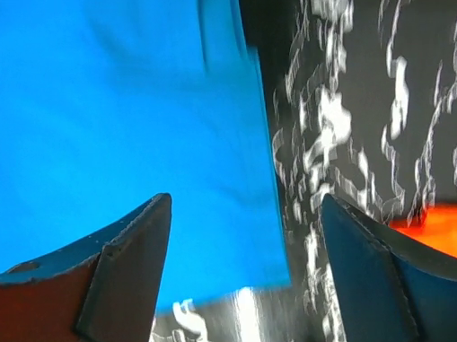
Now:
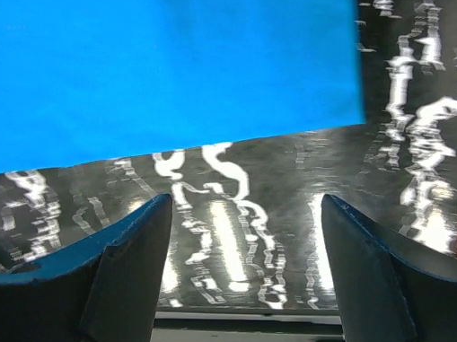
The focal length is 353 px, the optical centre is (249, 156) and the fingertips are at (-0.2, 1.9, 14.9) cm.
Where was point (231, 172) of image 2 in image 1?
[192, 323]
